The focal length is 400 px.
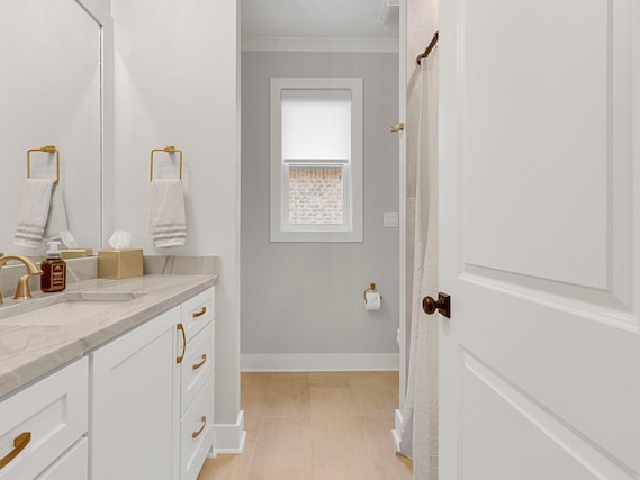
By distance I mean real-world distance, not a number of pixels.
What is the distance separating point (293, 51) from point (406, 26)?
1410 millimetres

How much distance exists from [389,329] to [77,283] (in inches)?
90.9

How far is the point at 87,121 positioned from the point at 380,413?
7.56 ft

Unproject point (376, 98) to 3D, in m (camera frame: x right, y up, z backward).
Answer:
(0.45, 1.14, -3.24)

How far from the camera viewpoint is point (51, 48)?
1.62m

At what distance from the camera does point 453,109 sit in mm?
1044

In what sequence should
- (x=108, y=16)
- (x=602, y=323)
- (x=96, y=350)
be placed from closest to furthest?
(x=602, y=323)
(x=96, y=350)
(x=108, y=16)

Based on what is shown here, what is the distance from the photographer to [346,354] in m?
3.25

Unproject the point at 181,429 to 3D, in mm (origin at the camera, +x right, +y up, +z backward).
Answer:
(-525, -721, -1502)

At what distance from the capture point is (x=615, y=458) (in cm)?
53

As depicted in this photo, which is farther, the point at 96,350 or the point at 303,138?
the point at 303,138

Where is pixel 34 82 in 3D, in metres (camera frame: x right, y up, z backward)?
(-1.10, 0.61, -1.51)

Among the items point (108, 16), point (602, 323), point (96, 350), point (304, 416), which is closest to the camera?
point (602, 323)

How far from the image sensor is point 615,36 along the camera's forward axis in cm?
53

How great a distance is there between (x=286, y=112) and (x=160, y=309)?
235cm

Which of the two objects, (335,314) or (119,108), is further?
(335,314)

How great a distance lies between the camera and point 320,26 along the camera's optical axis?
9.91 feet

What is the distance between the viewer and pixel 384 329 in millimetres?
3252

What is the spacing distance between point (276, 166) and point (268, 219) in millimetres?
431

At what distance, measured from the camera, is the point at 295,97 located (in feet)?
10.6

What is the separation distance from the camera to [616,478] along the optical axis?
21.0 inches

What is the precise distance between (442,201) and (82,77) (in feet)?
5.72

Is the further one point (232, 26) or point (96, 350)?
point (232, 26)
